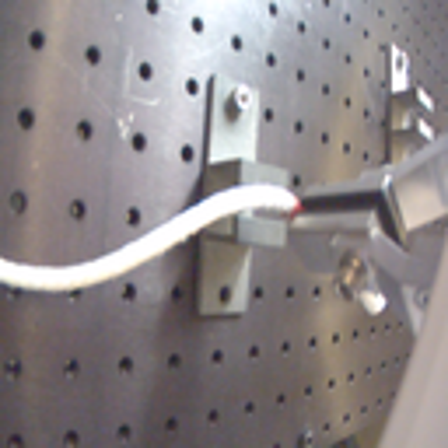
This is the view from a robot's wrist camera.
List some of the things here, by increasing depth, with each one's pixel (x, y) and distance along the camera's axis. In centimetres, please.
- gray metal bracket: [232, 117]; 18.0 cm
- gray metal bracket: [407, 103]; 27.7 cm

